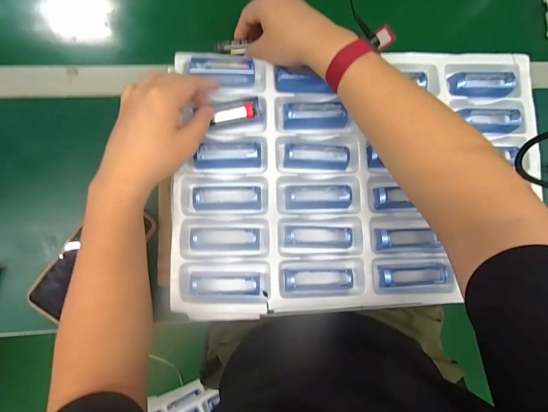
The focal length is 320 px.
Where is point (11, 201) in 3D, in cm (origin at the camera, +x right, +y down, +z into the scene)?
(-33.8, -0.6, 40.8)

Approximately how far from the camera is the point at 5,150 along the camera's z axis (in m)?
0.424

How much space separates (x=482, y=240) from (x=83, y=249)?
0.360 meters

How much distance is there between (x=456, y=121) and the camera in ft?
0.939

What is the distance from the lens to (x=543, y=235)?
0.245 m

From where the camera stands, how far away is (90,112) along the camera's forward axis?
46.5 centimetres

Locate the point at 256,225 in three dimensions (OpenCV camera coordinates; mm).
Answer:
(-21, 24, 385)

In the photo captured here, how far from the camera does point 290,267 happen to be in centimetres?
37.7

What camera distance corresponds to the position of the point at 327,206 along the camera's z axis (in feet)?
1.280

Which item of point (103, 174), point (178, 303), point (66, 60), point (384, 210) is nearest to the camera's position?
point (103, 174)

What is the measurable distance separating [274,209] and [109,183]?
0.173 m

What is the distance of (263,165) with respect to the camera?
0.387 meters

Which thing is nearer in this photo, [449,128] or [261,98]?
[449,128]

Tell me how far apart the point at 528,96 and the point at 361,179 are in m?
0.249

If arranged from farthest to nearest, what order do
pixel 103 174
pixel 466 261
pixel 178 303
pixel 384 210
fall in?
pixel 384 210 > pixel 178 303 > pixel 103 174 > pixel 466 261

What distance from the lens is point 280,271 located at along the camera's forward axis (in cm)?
37.3

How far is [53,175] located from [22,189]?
1.56 inches

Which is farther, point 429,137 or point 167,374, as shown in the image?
point 167,374

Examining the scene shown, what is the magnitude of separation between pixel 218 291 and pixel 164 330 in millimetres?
884

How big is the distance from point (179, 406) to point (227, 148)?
0.870 metres

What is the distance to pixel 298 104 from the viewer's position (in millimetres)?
394

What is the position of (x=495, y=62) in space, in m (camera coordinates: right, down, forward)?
(0.293, -0.189, 0.417)

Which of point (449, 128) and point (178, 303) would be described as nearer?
point (449, 128)
